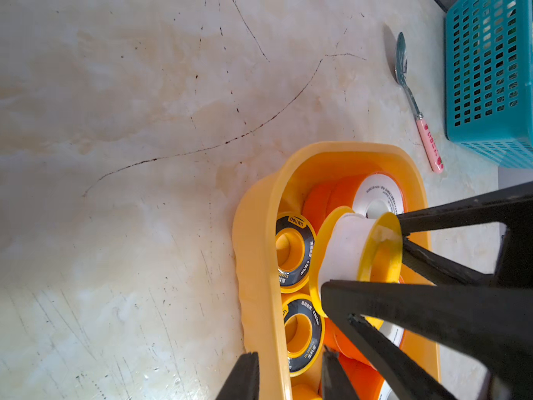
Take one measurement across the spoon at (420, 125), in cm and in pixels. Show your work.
True size ≈ 16.1 cm
Edges: (396, 45), (435, 171)
Size in the image = √((435 − 396)² + (171 − 45)²) = 132 px
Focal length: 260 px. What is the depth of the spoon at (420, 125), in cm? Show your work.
Depth = focal length × true size / size in the image = 260 × 16.1 / 132 = 31.7 cm
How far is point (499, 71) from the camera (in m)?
0.33
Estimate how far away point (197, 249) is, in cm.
16.5
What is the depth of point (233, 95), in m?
0.18
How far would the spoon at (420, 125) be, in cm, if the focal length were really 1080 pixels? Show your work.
Depth = focal length × true size / size in the image = 1080 × 16.1 / 132 = 131.7 cm
